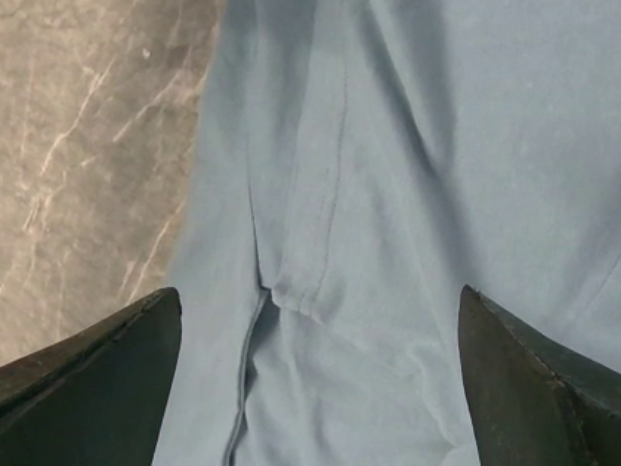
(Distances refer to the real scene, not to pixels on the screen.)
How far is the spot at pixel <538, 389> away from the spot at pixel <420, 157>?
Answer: approx 18.7 cm
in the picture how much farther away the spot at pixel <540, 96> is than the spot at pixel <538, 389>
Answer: Depth difference is 14.2 cm.
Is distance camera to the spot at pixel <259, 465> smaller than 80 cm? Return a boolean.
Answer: True
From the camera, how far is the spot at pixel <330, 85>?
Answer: Close to 29.0 cm.
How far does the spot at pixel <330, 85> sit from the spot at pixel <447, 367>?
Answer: I'd say 14.7 cm.
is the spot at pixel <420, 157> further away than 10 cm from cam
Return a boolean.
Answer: True
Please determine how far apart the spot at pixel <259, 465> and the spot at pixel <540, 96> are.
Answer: That's roughly 24.7 cm.
